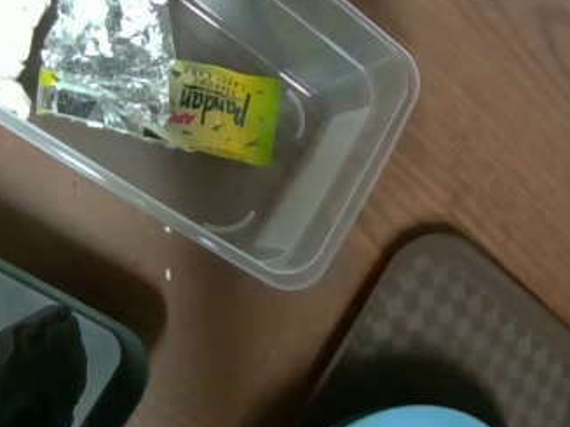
Operator: How far away from the viewer does the yellow-green packet seen at (217, 108) sit?
1. 33.0 cm
2. 49.3 cm
3. 14.8 cm
4. 22.1 cm
Robot: 1. 33.0 cm
Operator: width check, the yellow-green packet seen at (217, 108) vs 5 cm: is it wider
1. Yes
2. No
Robot: 1. Yes
Operator: What distance is the wrapper seen at (112, 56) from the camera at?
1. 29.8 cm
2. 17.3 cm
Robot: 1. 29.8 cm
